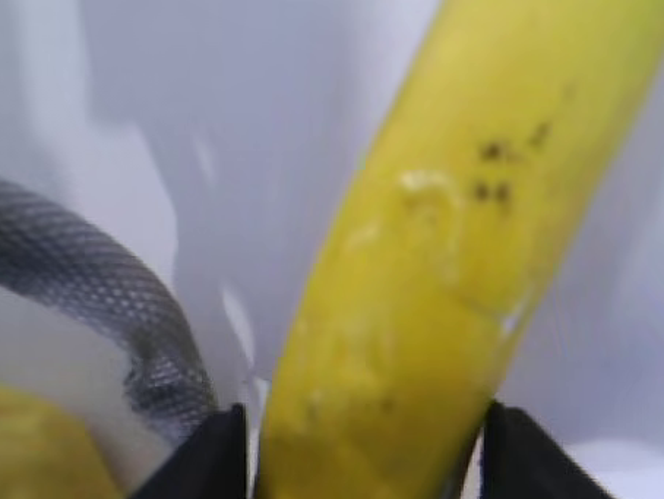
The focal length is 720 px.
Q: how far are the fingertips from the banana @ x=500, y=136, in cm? It's 5.8 centimetres.
